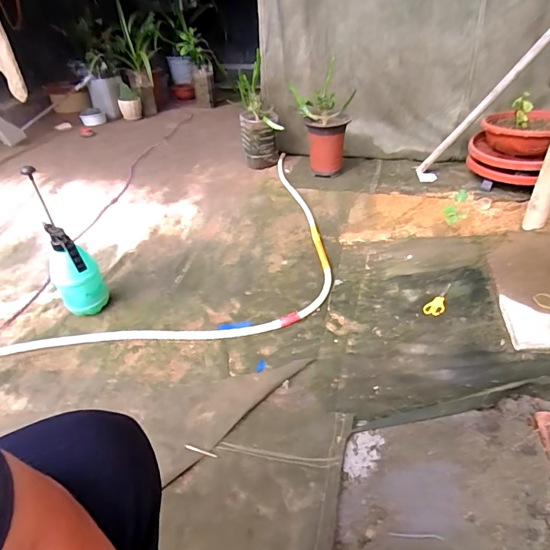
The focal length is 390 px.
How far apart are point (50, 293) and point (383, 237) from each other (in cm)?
112.1

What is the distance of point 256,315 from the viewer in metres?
1.11

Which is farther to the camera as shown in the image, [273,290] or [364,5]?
[364,5]

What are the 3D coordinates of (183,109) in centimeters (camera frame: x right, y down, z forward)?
(-63.9, -115.4, 269.0)

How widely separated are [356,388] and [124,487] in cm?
58.9

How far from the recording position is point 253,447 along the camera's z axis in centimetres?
79.8

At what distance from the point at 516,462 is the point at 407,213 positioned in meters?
0.87

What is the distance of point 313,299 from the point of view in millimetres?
1125

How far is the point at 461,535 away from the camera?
1.868 ft

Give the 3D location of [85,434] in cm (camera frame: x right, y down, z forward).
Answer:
(-19.2, 16.1, 38.9)

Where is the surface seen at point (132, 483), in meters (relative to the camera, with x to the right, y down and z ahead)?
(-0.144, 0.211, 0.390)

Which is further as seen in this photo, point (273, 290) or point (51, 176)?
point (51, 176)

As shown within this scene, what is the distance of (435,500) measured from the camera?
24.51 inches

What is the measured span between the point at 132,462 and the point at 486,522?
1.709 ft

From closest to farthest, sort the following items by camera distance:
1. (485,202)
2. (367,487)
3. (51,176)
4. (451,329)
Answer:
(367,487)
(451,329)
(485,202)
(51,176)

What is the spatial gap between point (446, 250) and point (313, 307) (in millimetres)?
423

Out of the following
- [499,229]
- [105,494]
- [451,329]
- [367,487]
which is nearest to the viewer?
[105,494]

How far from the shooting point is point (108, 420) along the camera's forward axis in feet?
1.31

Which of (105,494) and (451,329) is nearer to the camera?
(105,494)

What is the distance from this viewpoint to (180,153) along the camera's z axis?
1.91 metres

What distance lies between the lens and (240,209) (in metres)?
1.46

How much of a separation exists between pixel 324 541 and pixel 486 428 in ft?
1.12

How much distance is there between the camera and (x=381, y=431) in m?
0.76
